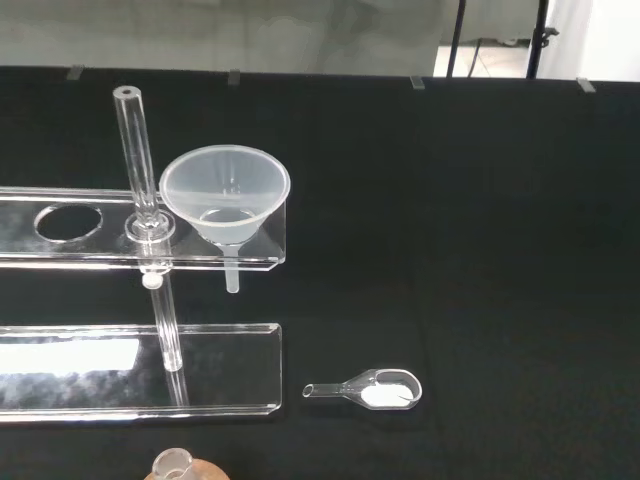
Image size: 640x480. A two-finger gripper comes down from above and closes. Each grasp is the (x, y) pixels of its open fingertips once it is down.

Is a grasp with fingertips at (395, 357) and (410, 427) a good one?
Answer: Yes

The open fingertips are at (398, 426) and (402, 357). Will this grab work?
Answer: Yes

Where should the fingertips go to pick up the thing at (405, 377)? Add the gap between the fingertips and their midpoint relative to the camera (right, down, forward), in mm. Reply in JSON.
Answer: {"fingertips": [[393, 367], [406, 416]], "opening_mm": 51, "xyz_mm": [70, 136, 554]}

